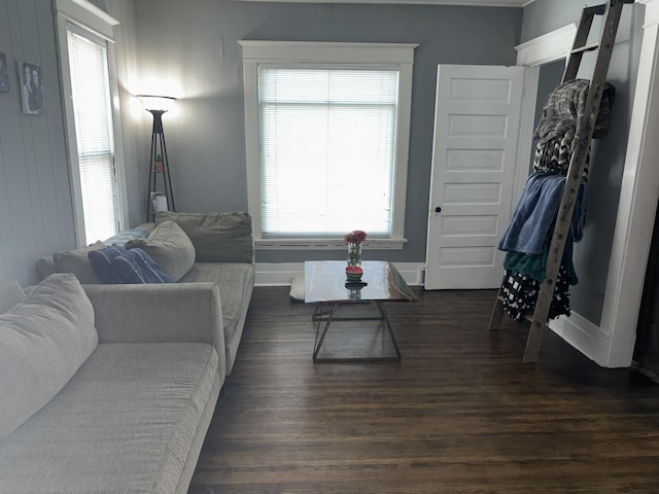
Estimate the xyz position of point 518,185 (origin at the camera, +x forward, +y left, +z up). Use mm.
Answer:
(4414, -1721, 558)

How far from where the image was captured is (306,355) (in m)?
3.19

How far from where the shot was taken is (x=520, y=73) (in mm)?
4180

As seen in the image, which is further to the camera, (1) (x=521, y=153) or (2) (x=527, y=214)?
(1) (x=521, y=153)

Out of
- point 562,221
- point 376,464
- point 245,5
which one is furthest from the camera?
point 245,5

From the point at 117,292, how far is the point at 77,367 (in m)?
0.42

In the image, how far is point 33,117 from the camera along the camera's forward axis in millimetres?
2525

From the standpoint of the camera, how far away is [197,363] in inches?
82.7

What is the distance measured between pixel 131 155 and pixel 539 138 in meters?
3.14

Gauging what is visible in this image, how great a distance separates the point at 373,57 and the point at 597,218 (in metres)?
2.30

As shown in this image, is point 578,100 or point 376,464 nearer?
point 376,464

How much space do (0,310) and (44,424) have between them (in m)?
0.64

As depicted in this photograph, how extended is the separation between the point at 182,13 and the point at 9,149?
2.41m

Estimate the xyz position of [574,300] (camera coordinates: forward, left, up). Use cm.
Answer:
(344, -173, -38)

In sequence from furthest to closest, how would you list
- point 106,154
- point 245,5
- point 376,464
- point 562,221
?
point 245,5
point 106,154
point 562,221
point 376,464

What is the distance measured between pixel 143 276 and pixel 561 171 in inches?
103

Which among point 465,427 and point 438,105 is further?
point 438,105

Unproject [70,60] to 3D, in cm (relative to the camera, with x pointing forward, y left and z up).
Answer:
(294, 157, 113)

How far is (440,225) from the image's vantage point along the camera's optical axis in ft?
14.5

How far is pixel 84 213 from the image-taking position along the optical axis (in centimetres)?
314

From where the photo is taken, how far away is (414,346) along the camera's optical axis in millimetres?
3371

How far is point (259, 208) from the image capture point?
14.9ft

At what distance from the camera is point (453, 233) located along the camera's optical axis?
14.6 feet
